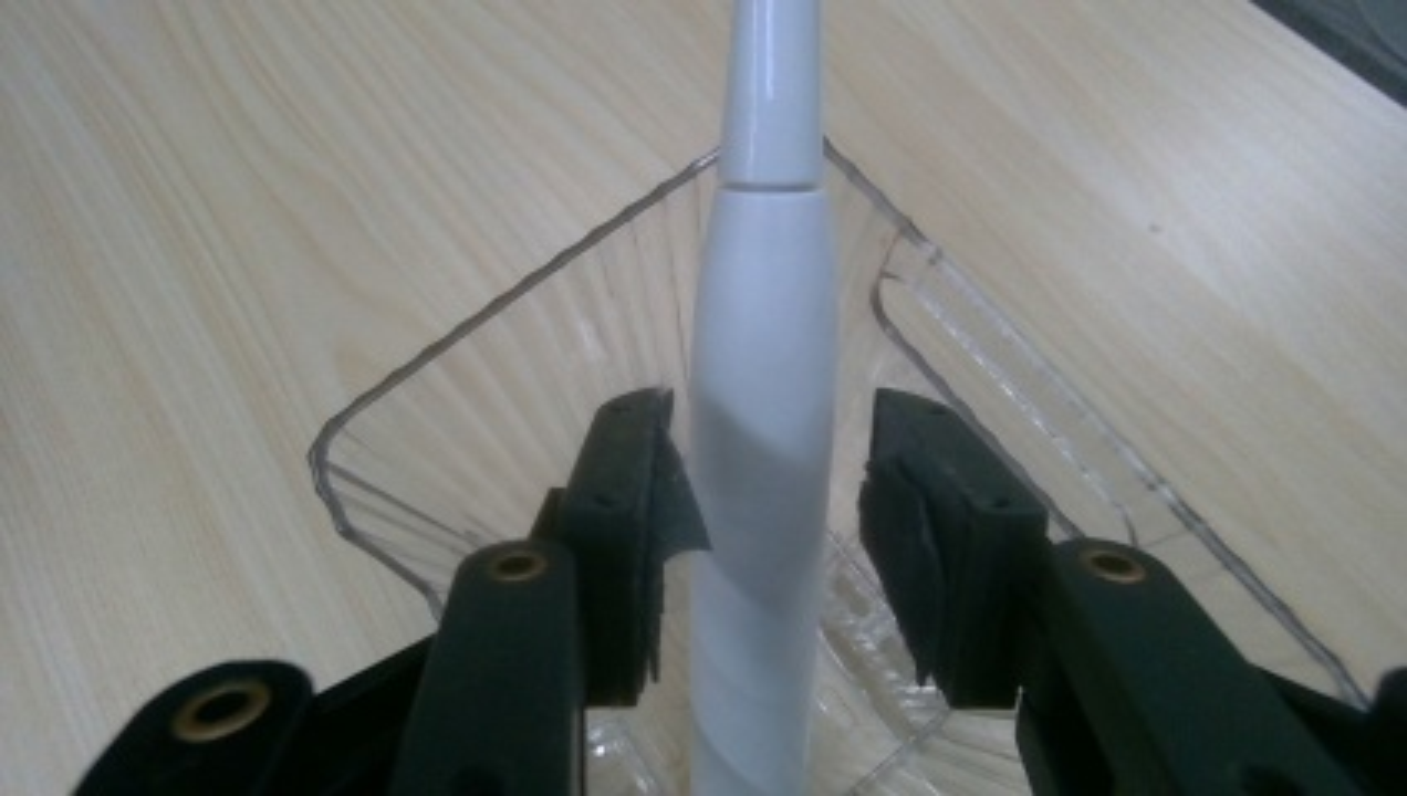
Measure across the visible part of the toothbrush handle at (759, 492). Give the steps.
Actual span ≈ 1.7 cm
Opposite edges: (698, 492), (827, 492)
Span in pixels = 827 − 698 = 129 px
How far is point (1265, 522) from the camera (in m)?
0.21
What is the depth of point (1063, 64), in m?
0.27
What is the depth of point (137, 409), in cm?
22.0
